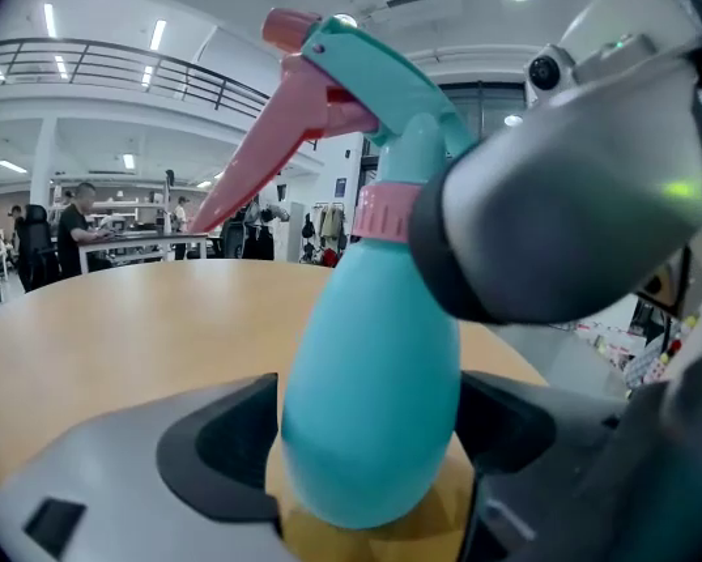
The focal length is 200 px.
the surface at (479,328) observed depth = 12.3 in.
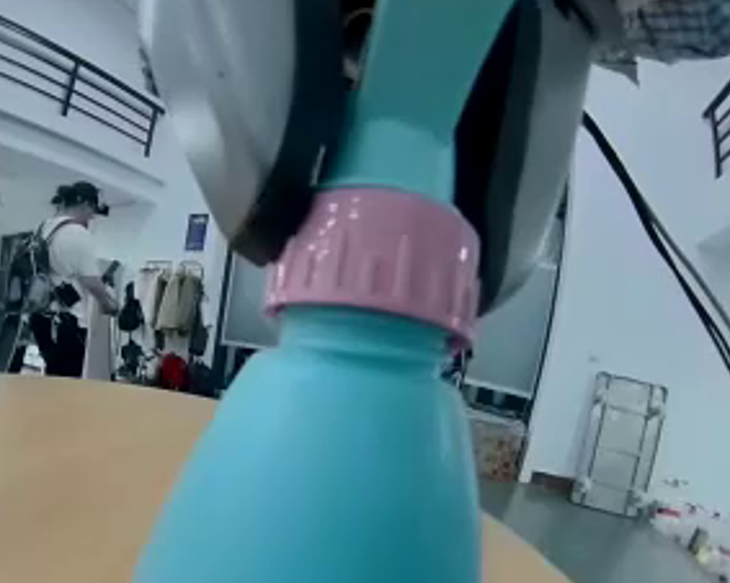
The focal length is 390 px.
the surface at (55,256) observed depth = 53.2 in.
